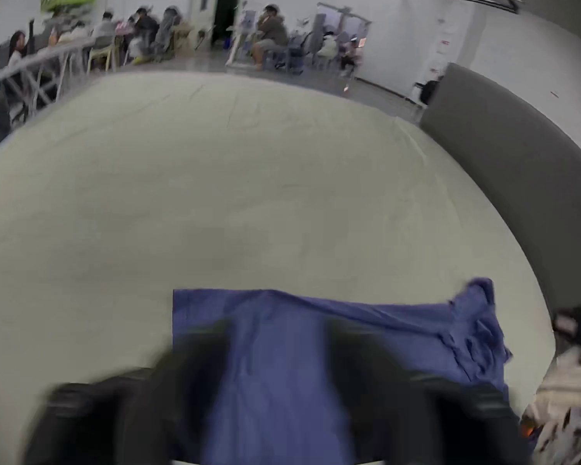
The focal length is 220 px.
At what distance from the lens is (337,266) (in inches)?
12.24

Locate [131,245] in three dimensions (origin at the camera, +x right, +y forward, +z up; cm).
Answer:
(-20.9, 24.0, -1.9)

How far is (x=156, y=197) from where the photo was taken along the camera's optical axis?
301 millimetres

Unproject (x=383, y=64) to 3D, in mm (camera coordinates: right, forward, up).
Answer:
(3137, 5387, 5367)

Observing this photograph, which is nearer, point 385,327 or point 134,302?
point 134,302

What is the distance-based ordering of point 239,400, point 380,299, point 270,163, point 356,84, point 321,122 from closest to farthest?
1. point 239,400
2. point 380,299
3. point 270,163
4. point 321,122
5. point 356,84

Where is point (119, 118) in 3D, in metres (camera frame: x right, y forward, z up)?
(-0.466, 0.427, 0.310)

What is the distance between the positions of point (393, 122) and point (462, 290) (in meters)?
0.983

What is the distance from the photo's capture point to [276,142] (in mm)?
499

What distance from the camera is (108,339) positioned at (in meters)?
0.163

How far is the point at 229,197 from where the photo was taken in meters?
0.342

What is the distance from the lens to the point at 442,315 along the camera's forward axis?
11.34 inches

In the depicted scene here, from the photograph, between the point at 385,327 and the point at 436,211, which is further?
the point at 436,211

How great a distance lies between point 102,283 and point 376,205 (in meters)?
0.484

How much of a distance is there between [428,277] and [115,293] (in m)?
0.473

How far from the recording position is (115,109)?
1.494ft

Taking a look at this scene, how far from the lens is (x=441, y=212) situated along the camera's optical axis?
513 millimetres

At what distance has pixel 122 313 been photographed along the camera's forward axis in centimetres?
18.7

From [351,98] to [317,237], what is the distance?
419.3cm

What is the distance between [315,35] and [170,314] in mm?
7228

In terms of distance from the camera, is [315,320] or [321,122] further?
[321,122]

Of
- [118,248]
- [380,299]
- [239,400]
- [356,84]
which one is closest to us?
[239,400]

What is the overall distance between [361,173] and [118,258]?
516mm
